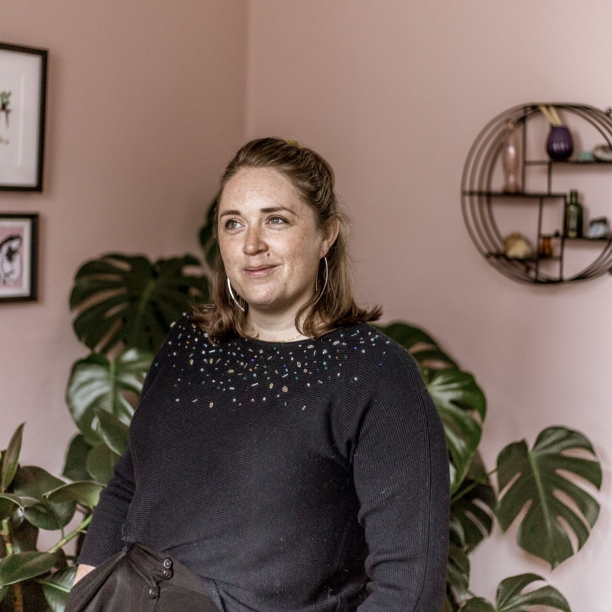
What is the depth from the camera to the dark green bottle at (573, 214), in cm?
232.0
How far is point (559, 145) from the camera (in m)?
2.29
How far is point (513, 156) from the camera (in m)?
2.44
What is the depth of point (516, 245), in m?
2.44
